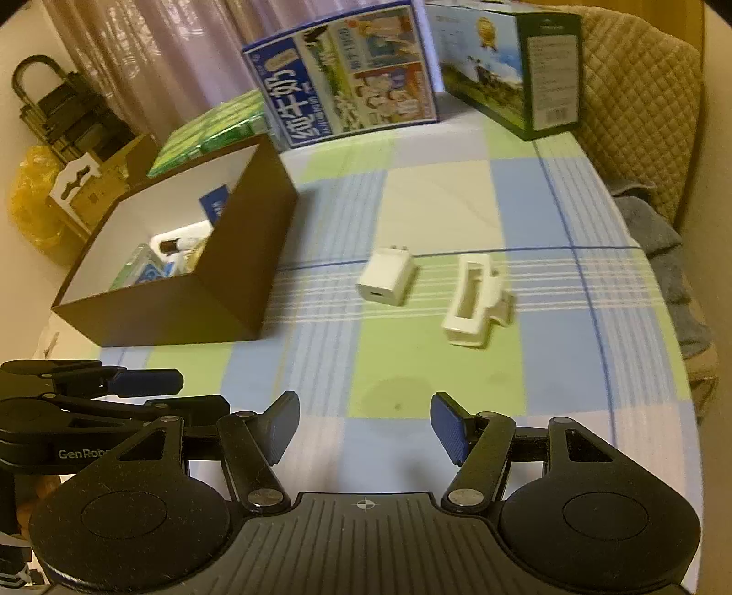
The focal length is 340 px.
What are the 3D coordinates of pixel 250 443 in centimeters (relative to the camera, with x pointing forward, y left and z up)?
(7.8, 2.9, -3.2)

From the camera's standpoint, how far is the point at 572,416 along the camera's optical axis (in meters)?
0.230

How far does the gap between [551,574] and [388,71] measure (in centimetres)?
58.8

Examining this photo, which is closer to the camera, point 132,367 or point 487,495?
point 487,495

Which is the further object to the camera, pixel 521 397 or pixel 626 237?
pixel 626 237

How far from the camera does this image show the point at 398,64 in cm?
42.8

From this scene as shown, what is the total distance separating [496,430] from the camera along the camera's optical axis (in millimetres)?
85

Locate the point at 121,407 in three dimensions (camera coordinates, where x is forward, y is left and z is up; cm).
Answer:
(12.9, 11.8, -4.4)

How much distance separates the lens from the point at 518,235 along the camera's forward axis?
13.50 inches

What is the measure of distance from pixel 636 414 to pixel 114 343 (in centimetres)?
64.5

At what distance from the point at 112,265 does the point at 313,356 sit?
44.3cm

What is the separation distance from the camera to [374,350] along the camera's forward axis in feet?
1.039

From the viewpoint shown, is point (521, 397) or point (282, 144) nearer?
point (521, 397)

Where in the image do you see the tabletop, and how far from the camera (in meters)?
(434, 206), 0.400 meters

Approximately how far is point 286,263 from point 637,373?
1.317ft

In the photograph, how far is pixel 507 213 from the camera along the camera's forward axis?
0.364 meters

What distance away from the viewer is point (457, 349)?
29.4cm

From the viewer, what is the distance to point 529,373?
0.858 feet
